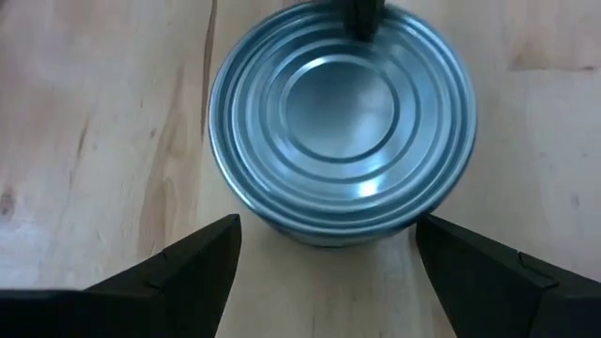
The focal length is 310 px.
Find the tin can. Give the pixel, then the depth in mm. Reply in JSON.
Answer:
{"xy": [343, 118], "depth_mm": 92}

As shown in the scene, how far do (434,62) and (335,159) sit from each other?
0.043 metres

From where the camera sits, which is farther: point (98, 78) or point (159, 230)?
point (98, 78)

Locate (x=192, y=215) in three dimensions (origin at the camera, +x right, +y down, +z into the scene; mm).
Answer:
(-43, 17, 117)

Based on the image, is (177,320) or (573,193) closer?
(177,320)

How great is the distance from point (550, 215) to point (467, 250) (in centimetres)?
5.3

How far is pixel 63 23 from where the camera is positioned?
0.150 m

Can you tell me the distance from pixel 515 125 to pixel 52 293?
5.62 inches

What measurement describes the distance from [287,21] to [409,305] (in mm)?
104

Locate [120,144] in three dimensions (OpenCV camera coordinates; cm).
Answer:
(-7.7, -1.2, 12.8)

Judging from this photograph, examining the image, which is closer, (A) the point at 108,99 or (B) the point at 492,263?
(B) the point at 492,263

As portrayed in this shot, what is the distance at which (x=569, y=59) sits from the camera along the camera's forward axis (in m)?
0.124

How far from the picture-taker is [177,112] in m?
0.130

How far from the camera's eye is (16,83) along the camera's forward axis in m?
0.142

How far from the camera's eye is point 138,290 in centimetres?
5.6

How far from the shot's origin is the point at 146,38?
0.470ft

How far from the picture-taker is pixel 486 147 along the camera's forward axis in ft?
0.380

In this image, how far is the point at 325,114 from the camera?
93mm
